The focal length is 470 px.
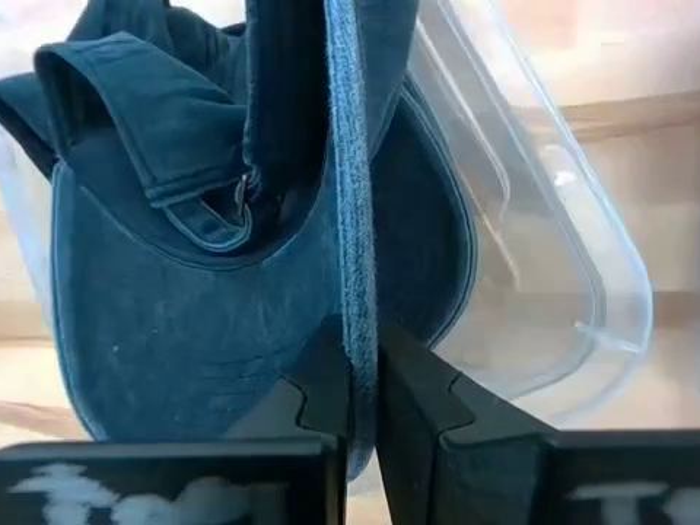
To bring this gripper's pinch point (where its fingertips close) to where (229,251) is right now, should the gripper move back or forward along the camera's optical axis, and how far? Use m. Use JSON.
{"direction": "forward", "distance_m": 0.058}

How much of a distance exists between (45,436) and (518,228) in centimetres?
39.3

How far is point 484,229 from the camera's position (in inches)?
10.91

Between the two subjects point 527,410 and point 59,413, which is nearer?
point 527,410

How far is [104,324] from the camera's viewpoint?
17.1 centimetres

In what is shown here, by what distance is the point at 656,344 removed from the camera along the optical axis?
0.252 metres

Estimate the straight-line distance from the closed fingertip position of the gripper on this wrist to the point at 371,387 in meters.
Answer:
0.022

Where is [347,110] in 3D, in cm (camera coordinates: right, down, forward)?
(-0.1, -2.9, 9.0)

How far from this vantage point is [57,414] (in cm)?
36.9

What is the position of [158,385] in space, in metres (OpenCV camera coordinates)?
(-0.068, 0.044, 0.164)

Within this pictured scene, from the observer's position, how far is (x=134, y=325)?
171mm

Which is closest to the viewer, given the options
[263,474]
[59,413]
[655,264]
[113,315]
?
[263,474]

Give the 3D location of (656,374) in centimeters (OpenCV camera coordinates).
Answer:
(15.7, 5.7, 25.2)

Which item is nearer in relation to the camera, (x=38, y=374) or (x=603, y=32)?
(x=603, y=32)

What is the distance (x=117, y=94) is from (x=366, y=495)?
26.0cm

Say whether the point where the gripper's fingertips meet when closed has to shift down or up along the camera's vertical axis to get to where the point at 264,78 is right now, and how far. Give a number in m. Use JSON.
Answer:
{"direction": "up", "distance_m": 0.072}

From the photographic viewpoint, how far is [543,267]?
268mm

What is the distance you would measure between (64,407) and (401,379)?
15.33 inches

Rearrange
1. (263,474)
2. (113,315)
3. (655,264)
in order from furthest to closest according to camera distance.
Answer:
(655,264)
(113,315)
(263,474)

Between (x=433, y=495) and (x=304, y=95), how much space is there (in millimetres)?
113

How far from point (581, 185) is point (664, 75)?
0.220ft

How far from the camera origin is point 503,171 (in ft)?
0.899

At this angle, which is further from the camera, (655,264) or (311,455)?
(655,264)

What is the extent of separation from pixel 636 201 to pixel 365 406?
22.9 centimetres

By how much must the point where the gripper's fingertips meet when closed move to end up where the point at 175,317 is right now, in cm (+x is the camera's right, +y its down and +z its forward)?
(-6.7, 0.1, 6.0)

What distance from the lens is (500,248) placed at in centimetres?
27.4

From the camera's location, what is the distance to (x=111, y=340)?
17.0 centimetres
